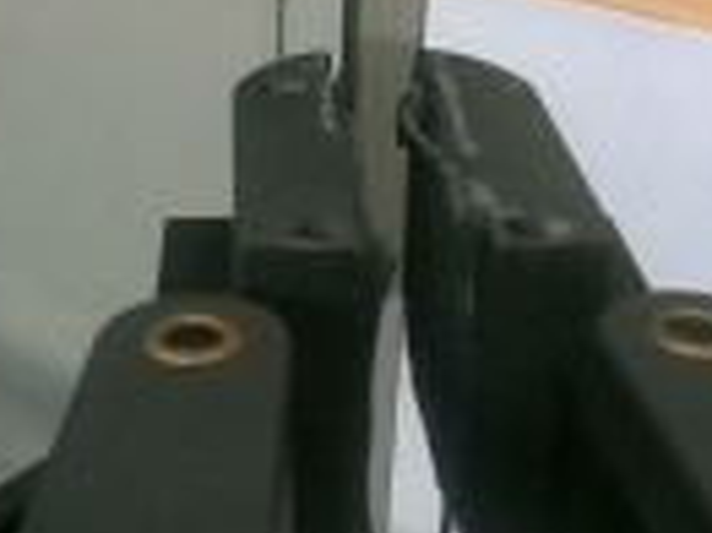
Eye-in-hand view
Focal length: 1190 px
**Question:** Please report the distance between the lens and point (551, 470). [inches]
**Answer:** Roughly 3.3 in.

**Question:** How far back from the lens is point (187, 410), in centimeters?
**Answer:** Roughly 6.6 cm.

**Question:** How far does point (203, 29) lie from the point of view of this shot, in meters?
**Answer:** Roughly 0.130 m.

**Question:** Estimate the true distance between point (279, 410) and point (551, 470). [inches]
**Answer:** Roughly 1.0 in.

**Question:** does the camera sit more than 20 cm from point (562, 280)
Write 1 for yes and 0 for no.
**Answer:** 0

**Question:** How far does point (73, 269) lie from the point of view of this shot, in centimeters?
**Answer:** Roughly 16.8 cm.

